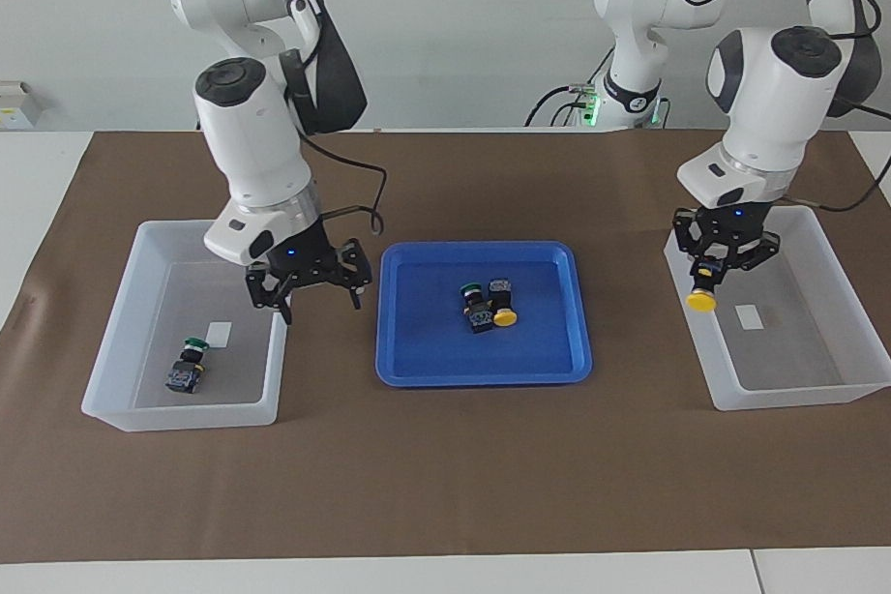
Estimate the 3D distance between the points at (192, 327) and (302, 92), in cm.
51.2
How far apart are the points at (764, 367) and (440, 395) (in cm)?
51.6
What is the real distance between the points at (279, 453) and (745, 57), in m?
0.791
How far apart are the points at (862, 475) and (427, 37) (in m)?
1.499
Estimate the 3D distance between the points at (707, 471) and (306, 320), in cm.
65.2
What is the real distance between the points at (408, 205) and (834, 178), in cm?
85.1
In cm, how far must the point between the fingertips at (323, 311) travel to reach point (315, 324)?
18.7
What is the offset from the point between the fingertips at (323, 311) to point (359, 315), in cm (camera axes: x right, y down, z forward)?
1.7, 2.7, 18.7
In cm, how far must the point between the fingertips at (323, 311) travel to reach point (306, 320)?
19.5
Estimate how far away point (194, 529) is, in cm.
79.1
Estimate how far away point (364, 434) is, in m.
0.870
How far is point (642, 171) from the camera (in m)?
1.179
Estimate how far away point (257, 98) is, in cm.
56.0
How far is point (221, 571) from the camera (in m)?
0.766
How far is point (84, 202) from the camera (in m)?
1.110
